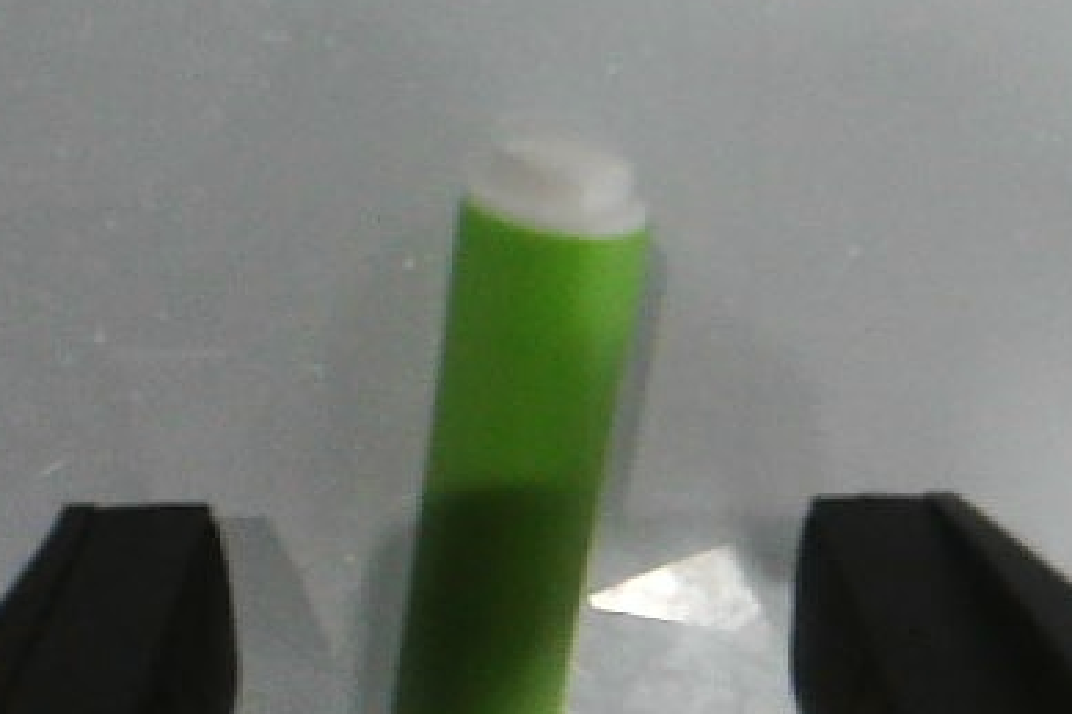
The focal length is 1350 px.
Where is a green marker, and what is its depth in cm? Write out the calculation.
Location: (549, 243)
Opposite edges: (419, 530), (585, 553)
Span in the image = √((585 - 419)² + (553 - 530)²) = 168 px
Actual span ≈ 1.4 cm
Distance from the camera = focal length × actual span / span in the image = 1350 × 1.4 / 168 = 11.2 cm
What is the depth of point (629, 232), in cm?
11.1
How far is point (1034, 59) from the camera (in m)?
0.12
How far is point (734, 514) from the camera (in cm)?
12.9
